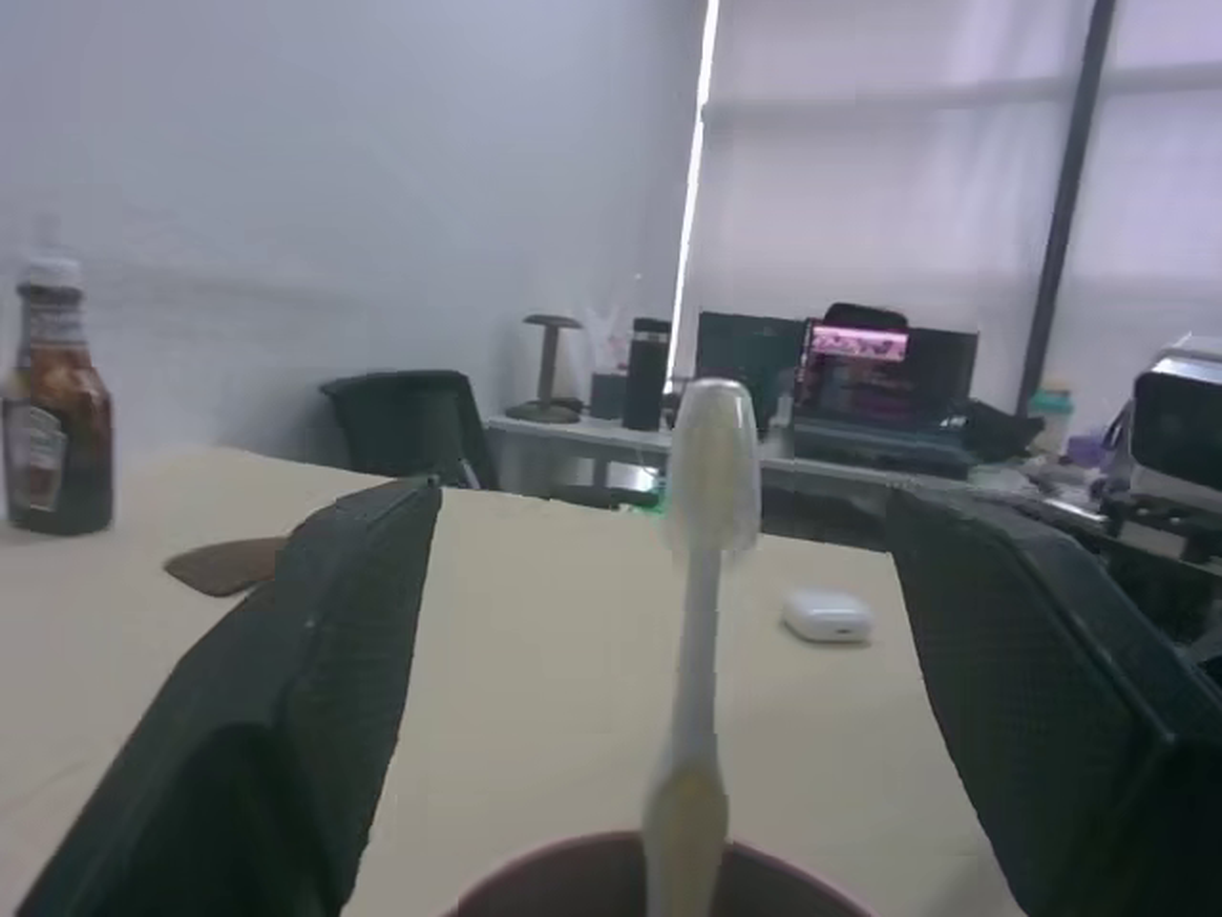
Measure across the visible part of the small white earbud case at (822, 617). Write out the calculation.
True size: about 5.9 cm
Opposite edges: (781, 614), (871, 621)
Size in the image = sqrt((871 - 781)^2 + (621 - 614)^2) = 90 px
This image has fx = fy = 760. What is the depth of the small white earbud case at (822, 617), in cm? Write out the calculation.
Depth = focal length * true size / size in the image = 760 * 5.9 / 90 = 49.8 cm
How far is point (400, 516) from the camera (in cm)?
8.5
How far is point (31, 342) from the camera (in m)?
0.51
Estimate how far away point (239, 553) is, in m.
0.56
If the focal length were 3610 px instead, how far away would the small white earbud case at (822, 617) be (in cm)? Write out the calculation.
Depth = focal length * true size / size in the image = 3610 * 5.9 / 90 = 236.7 cm
